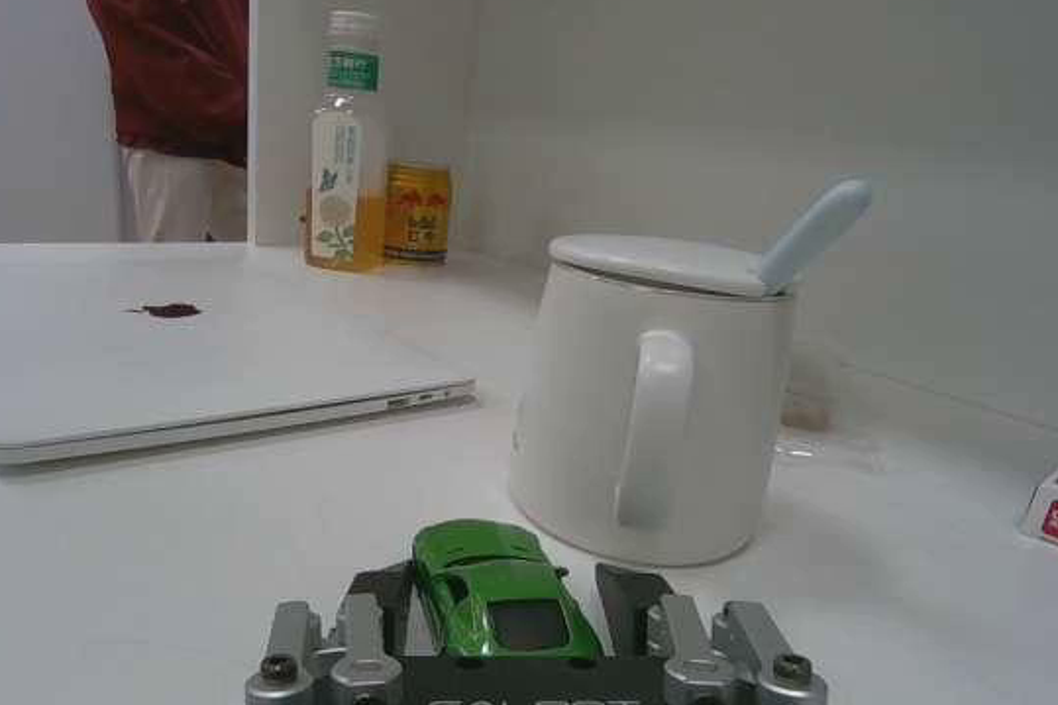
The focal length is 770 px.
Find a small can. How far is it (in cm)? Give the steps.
Pixel: (417, 213)
Edge pixels: (416, 260), (420, 164)
Size in the image = √((420 − 416)² + (260 − 164)²) = 96 px
Real size ≈ 8.5 cm
Depth = focal length × real size ÷ size in the image = 770 × 8.5 ÷ 96 = 68.2 cm
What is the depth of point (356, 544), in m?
0.245
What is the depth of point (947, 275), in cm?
48.1
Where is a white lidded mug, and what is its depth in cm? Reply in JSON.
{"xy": [658, 399], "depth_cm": 20.6}
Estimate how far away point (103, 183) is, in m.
1.907
